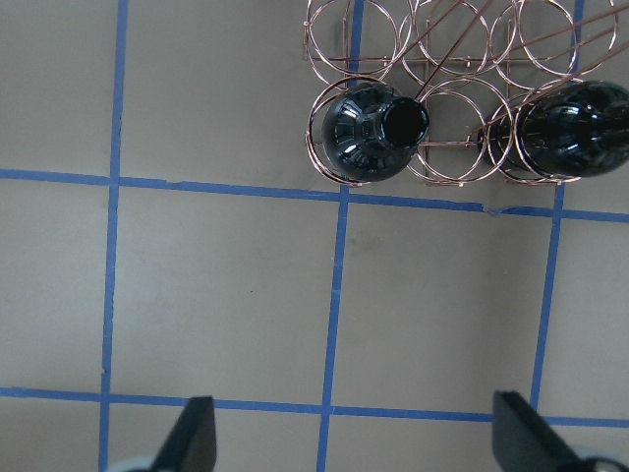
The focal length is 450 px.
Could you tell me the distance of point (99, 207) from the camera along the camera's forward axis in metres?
0.482

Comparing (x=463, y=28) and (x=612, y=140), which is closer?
(x=612, y=140)

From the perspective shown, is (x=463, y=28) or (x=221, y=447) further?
(x=221, y=447)

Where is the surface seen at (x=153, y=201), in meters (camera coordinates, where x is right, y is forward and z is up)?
(-0.177, 0.483, 0.034)

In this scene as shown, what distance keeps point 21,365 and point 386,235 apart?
0.424 meters

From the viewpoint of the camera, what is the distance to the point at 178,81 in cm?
47.2

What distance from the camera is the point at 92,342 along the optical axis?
1.624ft

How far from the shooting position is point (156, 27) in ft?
1.530

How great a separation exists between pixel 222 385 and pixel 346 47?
39.0 centimetres

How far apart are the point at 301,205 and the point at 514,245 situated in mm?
240

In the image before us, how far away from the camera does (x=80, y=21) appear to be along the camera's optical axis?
0.463 metres

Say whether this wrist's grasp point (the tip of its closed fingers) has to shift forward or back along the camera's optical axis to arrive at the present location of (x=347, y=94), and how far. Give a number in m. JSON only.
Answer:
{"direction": "forward", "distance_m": 0.171}

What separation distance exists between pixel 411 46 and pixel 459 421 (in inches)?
16.19

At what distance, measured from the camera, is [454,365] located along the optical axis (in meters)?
0.514

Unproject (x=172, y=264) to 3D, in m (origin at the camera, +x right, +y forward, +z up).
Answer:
(-0.159, 0.490, -0.033)

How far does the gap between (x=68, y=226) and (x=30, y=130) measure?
0.349ft

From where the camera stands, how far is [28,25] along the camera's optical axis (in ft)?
1.514

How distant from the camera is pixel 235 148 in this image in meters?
0.481

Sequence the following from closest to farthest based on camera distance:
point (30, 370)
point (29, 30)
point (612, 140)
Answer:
point (612, 140) < point (29, 30) < point (30, 370)

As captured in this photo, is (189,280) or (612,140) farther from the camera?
(189,280)

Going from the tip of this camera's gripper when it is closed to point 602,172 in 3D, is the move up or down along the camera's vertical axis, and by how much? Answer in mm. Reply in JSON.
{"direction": "up", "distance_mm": 105}

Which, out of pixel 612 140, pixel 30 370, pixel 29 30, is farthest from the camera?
pixel 30 370

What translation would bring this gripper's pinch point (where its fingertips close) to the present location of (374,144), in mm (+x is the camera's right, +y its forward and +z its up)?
(23, 120, 115)

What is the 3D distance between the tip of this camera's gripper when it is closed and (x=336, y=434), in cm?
39.4

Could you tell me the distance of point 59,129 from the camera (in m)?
0.473

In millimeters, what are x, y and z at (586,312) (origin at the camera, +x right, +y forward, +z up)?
(302, 514, -90)

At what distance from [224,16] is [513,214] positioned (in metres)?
0.374
